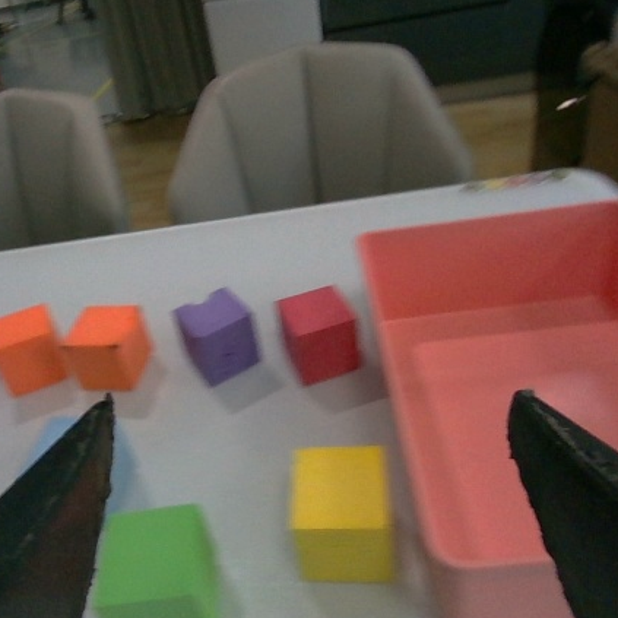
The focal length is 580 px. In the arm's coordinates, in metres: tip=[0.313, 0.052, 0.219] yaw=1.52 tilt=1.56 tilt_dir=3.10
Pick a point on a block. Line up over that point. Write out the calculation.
Block: pixel (341, 512)
Going straight down, the gripper lands: below the image
Offset right in the image ≈ 0.008 m
Offset up in the image ≈ 0.160 m
Image right, in the arm's axes = (cos(yaw), sin(yaw)) = (cos(1.52), sin(1.52)) = (0.051, 0.999)
Image up, in the arm's axes = (-sin(yaw), cos(yaw)) = (-0.999, 0.051)
Move = offset right × image right + offset up × image up = 0.008 × (0.051, 0.999) + 0.160 × (-0.999, 0.051) = (-0.159, 0.016) m
Goal = tip + move = (0.313, 0.052) + (-0.159, 0.016) = (0.154, 0.068) m
Distance to move = √((-0.159)² + 0.016²) = 0.160 m
Already lined up (within 0.02 m)? 0.160 ≥ 0.02, so no
